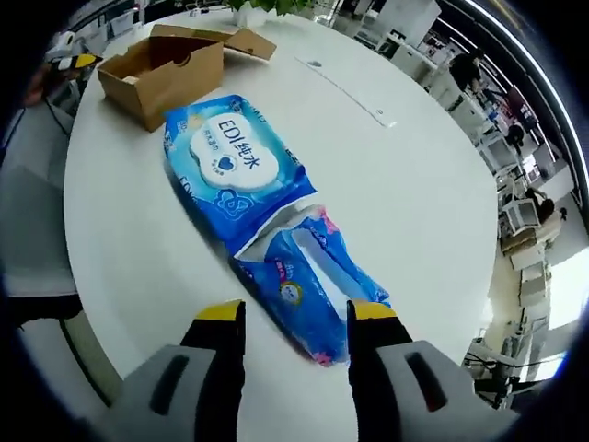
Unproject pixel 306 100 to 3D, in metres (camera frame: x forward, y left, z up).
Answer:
(0.300, -0.021, 0.207)

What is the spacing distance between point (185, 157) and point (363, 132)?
27.9 cm

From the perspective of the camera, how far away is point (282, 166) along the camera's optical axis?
0.188 m

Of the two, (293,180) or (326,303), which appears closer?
(326,303)

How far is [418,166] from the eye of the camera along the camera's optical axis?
0.311 metres

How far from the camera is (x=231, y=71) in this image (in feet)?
0.981

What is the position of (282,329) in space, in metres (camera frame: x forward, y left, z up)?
(0.166, 0.013, -0.108)

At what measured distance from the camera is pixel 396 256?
0.224 metres

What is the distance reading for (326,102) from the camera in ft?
1.020

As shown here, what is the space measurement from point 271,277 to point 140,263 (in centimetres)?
14.6

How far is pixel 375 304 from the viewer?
0.310 ft

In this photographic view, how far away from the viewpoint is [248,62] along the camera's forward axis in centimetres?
32.6

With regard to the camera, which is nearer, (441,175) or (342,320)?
(342,320)

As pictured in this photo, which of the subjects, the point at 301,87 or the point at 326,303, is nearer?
the point at 326,303

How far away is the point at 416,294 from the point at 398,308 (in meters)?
0.039

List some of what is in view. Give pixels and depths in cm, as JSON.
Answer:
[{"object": "soft plastic wipes pack", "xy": [241, 174], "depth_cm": 17.2}]

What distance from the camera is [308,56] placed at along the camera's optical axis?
39.7 centimetres

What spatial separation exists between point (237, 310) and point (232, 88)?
0.342m
